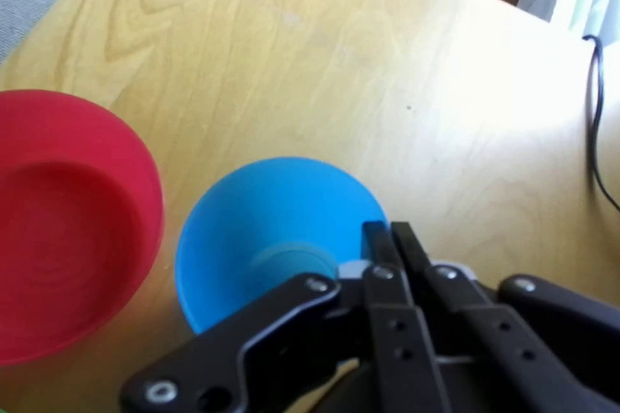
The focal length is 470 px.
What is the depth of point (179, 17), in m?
0.291
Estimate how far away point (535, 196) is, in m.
0.288
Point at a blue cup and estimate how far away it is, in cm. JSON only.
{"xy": [271, 229], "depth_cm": 18.2}
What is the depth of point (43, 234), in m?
0.236
